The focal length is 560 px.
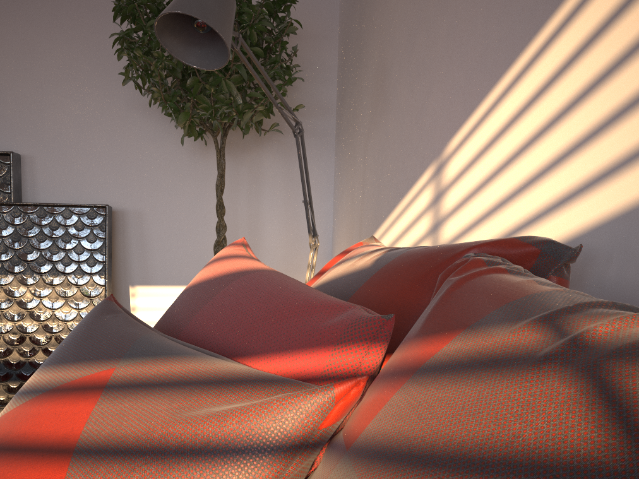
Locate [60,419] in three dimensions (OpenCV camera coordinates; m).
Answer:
(-0.29, 0.20, 0.62)

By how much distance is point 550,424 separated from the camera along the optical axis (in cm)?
32

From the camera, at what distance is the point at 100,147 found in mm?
2698

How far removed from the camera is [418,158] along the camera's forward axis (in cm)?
155

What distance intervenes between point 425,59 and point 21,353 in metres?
2.12

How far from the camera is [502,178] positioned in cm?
106

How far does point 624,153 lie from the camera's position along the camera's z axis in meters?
0.73

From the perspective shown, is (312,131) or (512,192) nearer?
(512,192)

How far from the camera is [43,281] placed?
8.23ft

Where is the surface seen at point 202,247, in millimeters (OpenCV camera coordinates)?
(-586, 39, 2802)

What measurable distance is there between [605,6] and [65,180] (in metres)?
2.49

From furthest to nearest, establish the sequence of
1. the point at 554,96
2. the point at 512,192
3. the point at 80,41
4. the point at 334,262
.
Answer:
the point at 80,41 → the point at 334,262 → the point at 512,192 → the point at 554,96

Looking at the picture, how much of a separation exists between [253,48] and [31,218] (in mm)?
1249

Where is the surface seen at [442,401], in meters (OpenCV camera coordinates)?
(0.09, 0.12, 0.42)

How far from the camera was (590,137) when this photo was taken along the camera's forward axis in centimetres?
80

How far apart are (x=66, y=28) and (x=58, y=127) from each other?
0.45 m

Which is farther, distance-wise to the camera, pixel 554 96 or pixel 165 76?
pixel 165 76

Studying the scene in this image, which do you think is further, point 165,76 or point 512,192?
point 165,76

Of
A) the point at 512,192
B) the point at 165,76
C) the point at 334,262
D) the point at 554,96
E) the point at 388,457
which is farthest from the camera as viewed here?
the point at 165,76

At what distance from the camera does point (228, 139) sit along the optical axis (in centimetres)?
278

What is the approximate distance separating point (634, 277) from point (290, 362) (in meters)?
0.44

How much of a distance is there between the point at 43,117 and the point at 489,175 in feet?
7.49

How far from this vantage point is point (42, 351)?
98.1 inches
